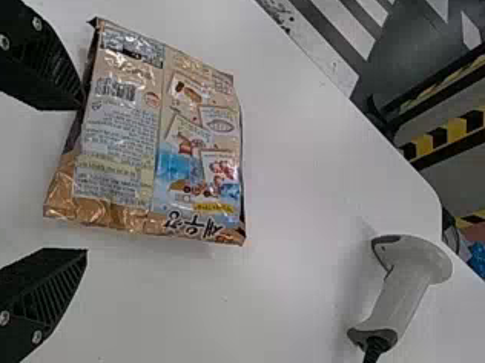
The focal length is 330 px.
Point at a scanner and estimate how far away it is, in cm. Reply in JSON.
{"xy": [404, 290], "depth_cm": 35.4}
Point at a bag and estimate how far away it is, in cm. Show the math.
Location: (155, 140)
Opposite edges: (81, 119), (241, 162)
Size in the image = sqrt((241 - 81)**2 + (162 - 119)**2) = 166 px
True size ~ 14.9 cm
Depth = focal length * true size / size in the image = 330 * 14.9 / 166 = 29.6 cm
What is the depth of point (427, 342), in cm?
45.8
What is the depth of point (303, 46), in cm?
229.6
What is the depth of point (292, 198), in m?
0.408
